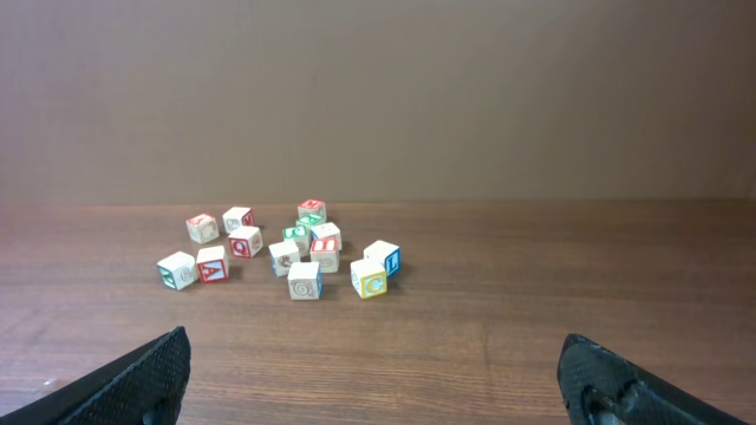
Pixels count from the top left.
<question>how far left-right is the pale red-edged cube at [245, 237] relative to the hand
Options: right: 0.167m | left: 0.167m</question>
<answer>left: 0.167m</answer>
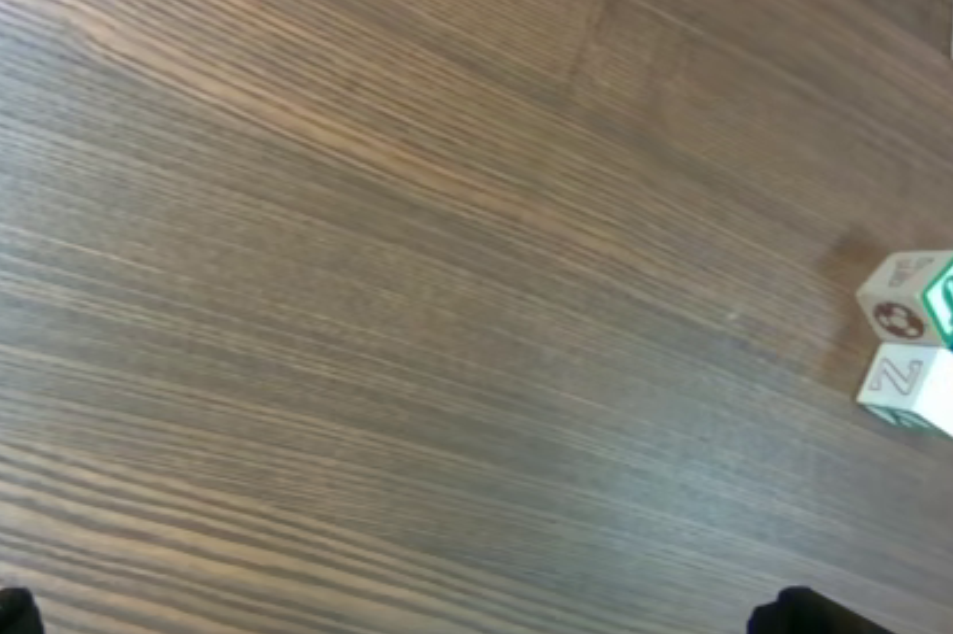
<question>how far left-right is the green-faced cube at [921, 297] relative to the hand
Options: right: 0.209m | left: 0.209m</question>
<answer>right: 0.209m</answer>
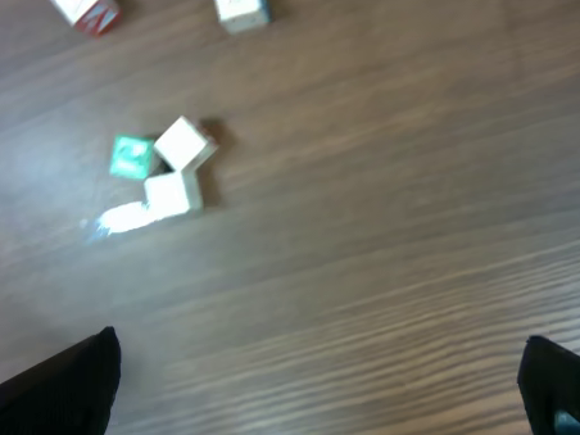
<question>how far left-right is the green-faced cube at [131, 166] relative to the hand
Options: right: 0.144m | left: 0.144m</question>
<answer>left: 0.144m</answer>
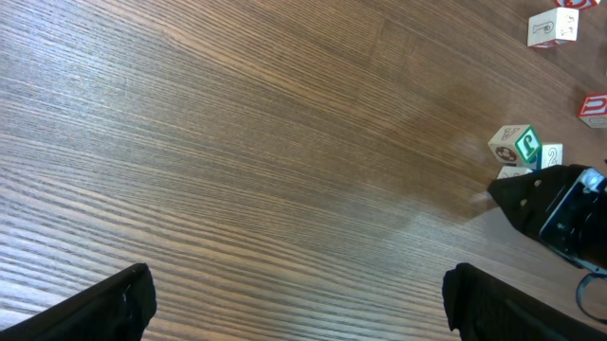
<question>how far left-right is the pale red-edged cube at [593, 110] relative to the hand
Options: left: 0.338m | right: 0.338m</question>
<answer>right: 0.338m</answer>
